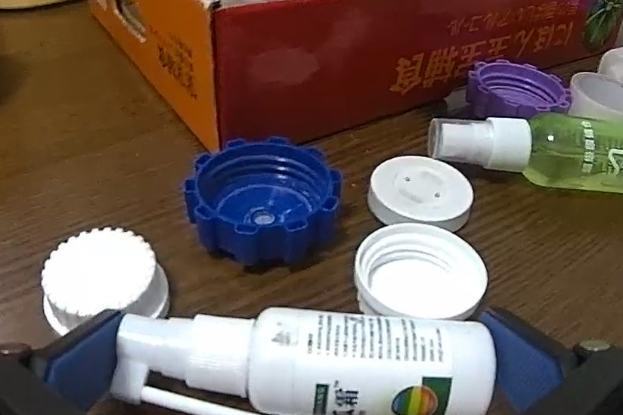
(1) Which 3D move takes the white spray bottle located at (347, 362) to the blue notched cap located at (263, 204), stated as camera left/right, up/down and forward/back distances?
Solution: 2.5 centimetres left, 3.3 centimetres up, 7.7 centimetres forward
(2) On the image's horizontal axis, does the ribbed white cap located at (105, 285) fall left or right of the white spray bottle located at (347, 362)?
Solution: left
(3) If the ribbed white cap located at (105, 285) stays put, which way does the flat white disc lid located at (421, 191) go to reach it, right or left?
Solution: left
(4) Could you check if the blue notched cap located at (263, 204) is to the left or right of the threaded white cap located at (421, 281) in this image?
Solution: left
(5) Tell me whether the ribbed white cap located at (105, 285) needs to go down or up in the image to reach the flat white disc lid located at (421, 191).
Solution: up
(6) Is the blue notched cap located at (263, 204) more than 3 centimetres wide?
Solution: yes
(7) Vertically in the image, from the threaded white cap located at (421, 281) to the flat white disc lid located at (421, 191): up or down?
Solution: up
